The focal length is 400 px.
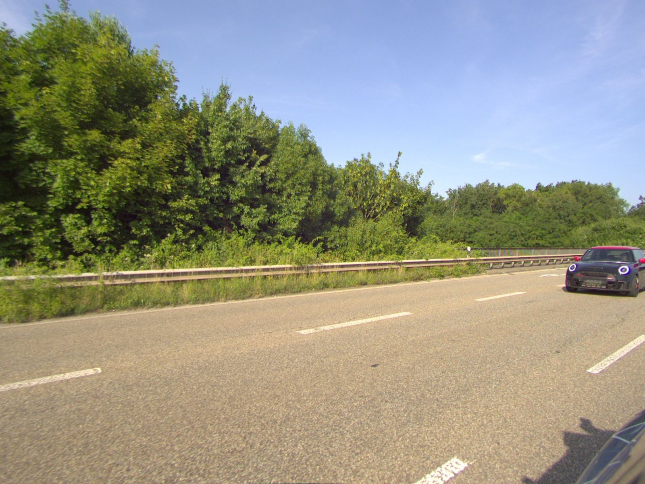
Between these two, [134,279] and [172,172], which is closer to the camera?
[134,279]

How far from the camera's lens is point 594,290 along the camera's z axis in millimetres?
12665

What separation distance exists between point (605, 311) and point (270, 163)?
11.0 metres

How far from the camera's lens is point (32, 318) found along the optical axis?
704 centimetres

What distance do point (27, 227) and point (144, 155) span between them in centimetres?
361

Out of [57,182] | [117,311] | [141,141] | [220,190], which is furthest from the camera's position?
[220,190]

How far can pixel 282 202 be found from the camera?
1452 centimetres

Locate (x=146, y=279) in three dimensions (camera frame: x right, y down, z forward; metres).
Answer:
(-4.14, 0.85, 9.24)

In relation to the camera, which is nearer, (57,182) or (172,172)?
(57,182)

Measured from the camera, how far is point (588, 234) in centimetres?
6722

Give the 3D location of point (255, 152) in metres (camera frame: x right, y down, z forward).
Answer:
(-2.64, -3.38, 15.54)

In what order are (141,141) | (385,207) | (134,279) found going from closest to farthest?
(134,279) < (141,141) < (385,207)

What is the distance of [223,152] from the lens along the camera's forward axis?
14.4 m

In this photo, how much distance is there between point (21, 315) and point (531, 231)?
83056 millimetres

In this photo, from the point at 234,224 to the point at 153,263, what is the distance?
14.3 feet

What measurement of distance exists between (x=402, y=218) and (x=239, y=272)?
1170 centimetres

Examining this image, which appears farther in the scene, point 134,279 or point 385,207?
point 385,207

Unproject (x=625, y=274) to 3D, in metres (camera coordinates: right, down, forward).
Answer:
(8.58, 0.89, 11.80)

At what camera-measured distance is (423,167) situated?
23765mm

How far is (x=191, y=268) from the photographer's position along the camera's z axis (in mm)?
10900

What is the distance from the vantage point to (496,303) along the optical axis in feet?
32.3

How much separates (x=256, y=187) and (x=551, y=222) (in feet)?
260

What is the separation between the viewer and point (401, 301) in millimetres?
9880
